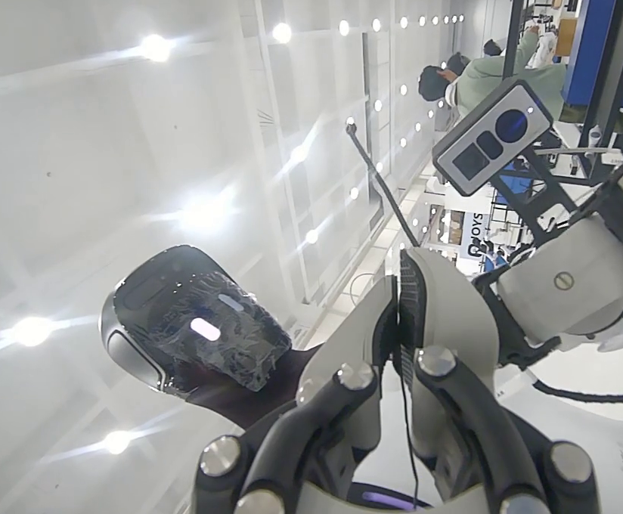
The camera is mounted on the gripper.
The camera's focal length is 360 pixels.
what's the real distance the spot at (215,131) to the spot at (50,458)
Round it.

3.6 meters

Identify whichever of the spot at (399,105) and the spot at (48,50) lies farther from the camera.

The spot at (399,105)

how far the spot at (106,384) from the spot at (81,23)
Round it.

3.2 meters

Quick check: how far is the spot at (399,105) from the spot at (450,168)? Round it.

7.5 meters

Tell me if the spot at (450,168) is beyond 0.1 meters from the camera. Answer yes or no.

Yes

Say which is more distant from the camera: the spot at (215,131) or the spot at (81,23).

The spot at (215,131)

How far off is the spot at (50,458) from whoever took this picture? Round it.

3.6 meters

